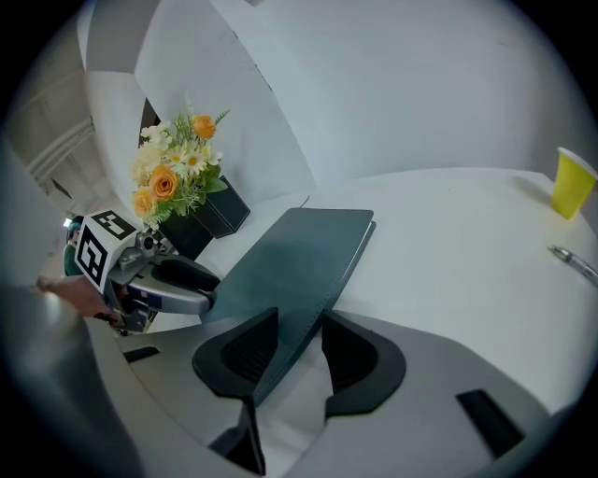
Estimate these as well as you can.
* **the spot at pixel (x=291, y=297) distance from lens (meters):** 0.13
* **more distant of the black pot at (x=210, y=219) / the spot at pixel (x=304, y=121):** black pot at (x=210, y=219)
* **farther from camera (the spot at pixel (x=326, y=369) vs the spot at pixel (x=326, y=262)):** spot at pixel (x=326, y=262)
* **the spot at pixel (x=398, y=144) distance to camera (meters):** 0.19
